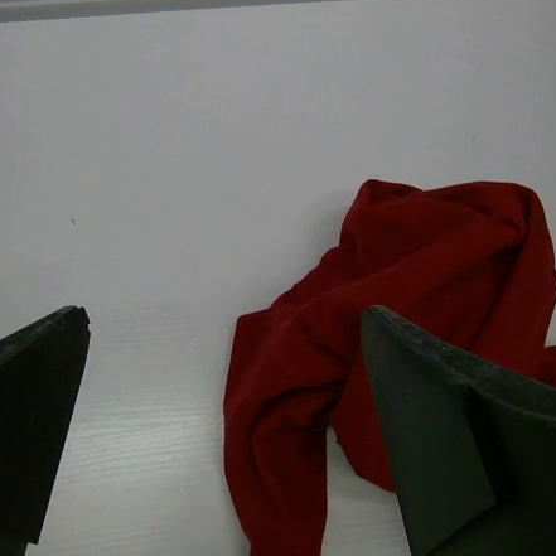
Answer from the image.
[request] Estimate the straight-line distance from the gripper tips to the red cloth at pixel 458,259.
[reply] 19.2 cm
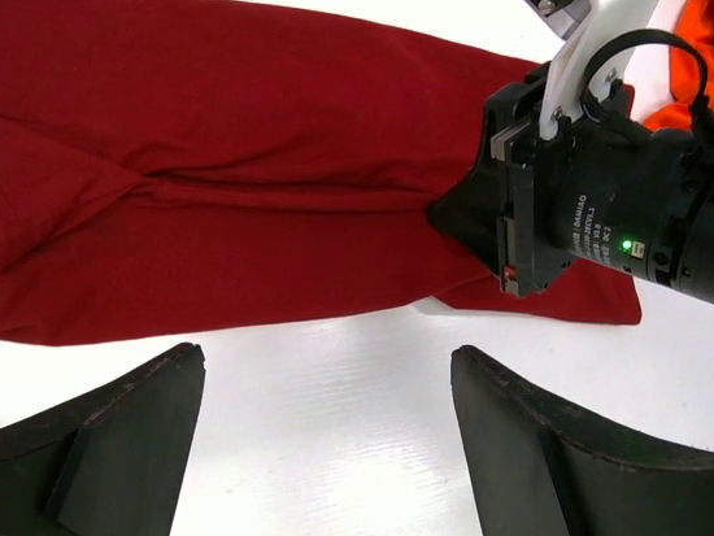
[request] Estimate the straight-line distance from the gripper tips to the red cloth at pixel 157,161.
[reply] 23.4 cm
